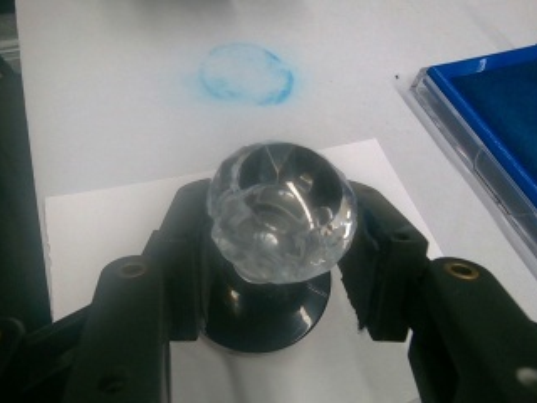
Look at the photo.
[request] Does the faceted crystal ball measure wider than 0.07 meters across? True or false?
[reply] false
